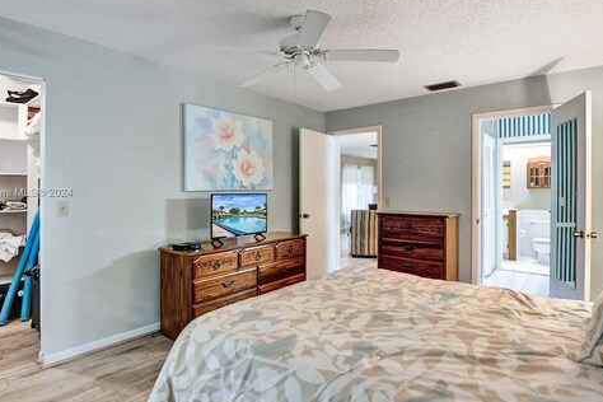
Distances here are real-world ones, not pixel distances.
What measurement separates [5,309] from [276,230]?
275 cm

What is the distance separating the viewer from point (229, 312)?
174 centimetres

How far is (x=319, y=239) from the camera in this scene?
485 centimetres

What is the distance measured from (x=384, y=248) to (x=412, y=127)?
1.55 m

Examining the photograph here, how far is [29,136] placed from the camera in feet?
12.5

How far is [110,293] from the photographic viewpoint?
3.04 metres

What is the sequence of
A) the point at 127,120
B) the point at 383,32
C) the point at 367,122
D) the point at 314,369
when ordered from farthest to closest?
the point at 367,122
the point at 127,120
the point at 383,32
the point at 314,369

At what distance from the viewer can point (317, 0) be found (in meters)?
2.13

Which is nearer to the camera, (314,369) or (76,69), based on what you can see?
(314,369)

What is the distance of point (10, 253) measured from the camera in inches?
148

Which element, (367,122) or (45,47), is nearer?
(45,47)

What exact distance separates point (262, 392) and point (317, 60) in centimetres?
218

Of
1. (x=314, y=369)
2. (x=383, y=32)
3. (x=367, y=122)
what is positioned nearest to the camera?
(x=314, y=369)

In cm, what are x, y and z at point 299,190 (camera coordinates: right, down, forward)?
(-2, -15, 465)

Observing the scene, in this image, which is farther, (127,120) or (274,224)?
(274,224)

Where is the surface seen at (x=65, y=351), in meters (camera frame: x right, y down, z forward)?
(-1.77, 1.13, 2.78)

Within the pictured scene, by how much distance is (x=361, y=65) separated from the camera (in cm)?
327

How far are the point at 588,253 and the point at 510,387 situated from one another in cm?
248

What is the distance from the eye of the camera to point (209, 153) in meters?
3.68

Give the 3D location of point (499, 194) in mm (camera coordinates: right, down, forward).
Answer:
(3299, -121, 5780)

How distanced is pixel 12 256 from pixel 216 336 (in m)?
3.42

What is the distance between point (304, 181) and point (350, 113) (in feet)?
4.00

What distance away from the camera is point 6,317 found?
11.6ft
